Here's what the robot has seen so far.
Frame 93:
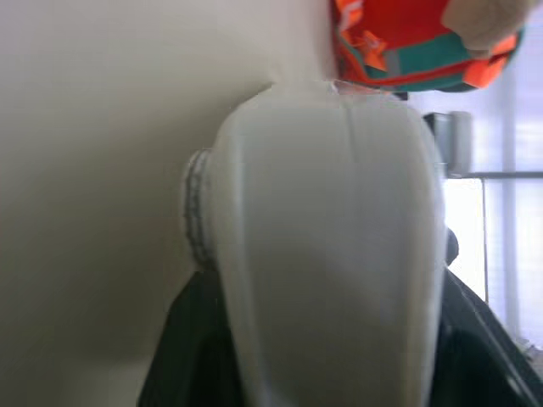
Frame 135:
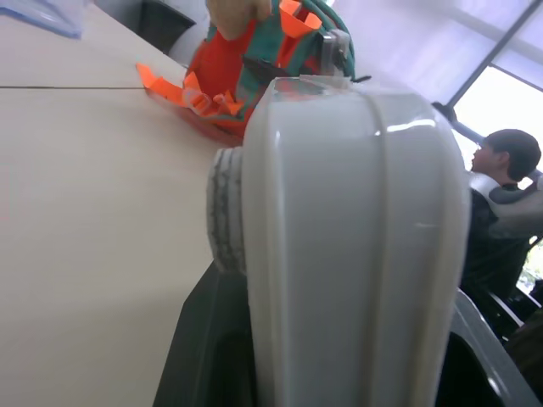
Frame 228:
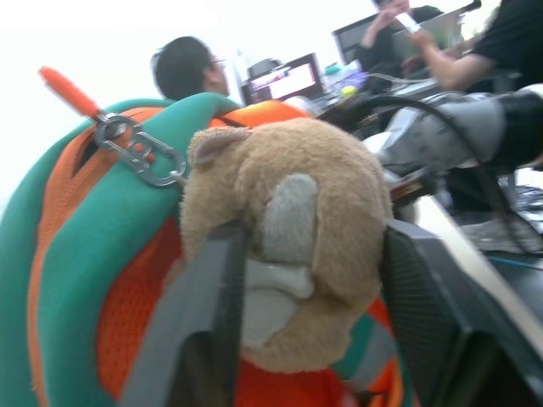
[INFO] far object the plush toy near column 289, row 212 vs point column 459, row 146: Point column 459, row 146
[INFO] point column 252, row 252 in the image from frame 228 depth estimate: 9.6 cm
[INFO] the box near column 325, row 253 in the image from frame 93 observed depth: 5.5 cm
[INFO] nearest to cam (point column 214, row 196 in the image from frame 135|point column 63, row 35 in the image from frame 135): Point column 214, row 196 in the image from frame 135
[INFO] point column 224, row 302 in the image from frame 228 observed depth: 6.7 cm
